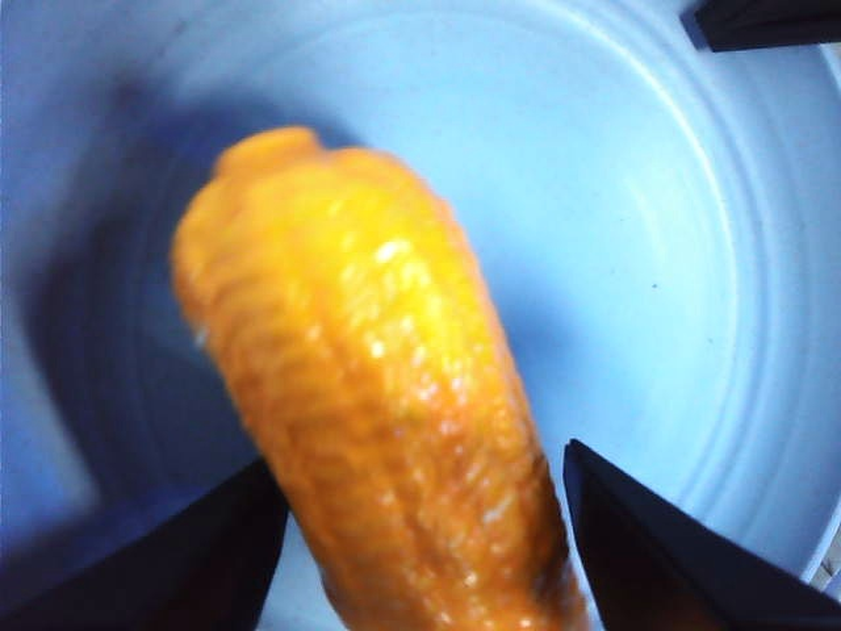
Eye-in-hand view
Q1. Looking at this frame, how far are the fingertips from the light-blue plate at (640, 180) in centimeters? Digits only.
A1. 8.7

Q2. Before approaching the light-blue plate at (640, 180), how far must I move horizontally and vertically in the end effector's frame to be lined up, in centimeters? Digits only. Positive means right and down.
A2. 5.2, -5.0

